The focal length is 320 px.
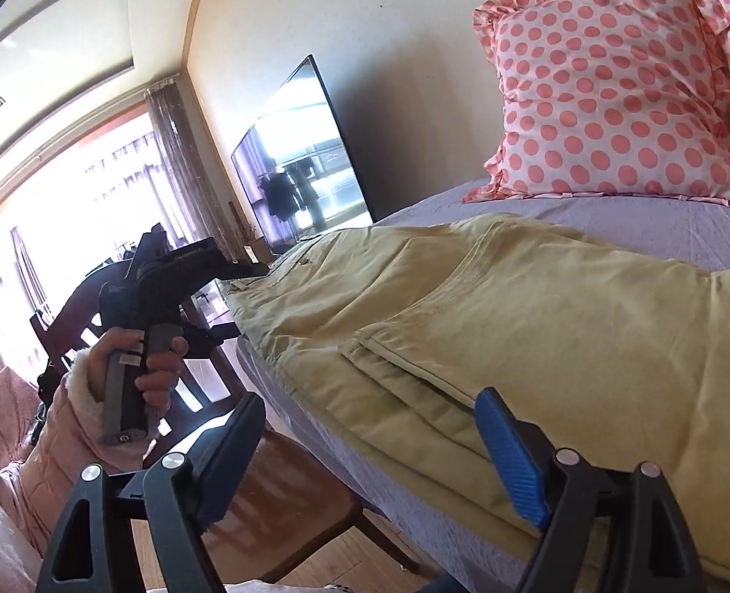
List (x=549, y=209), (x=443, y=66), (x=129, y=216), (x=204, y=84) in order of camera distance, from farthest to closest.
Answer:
(x=129, y=216) → (x=204, y=84) → (x=443, y=66) → (x=549, y=209)

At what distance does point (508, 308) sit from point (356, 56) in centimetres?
98.9

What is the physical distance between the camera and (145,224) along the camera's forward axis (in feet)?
9.062

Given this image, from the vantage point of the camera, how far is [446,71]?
625 mm

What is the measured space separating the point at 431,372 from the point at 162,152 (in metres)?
3.627

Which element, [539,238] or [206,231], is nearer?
[539,238]

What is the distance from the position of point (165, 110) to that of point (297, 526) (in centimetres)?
374.6

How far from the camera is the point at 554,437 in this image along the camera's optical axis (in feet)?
0.359

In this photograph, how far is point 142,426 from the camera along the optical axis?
0.587 ft

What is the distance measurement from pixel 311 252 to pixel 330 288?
11.5cm

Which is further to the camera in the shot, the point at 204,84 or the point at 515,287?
the point at 204,84

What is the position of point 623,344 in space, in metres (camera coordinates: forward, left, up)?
(0.131, -0.141, -0.025)

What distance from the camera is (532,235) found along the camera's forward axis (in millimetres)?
253

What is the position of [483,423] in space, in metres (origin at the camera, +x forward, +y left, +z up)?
(0.102, -0.042, -0.045)

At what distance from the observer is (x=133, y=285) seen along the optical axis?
0.218m

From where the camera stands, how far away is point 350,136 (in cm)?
107.6

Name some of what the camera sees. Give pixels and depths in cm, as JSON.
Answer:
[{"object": "pants", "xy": [552, 323], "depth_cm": 17.3}, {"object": "TV", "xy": [304, 163], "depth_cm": 110.5}]

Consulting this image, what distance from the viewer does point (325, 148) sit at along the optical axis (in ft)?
3.095
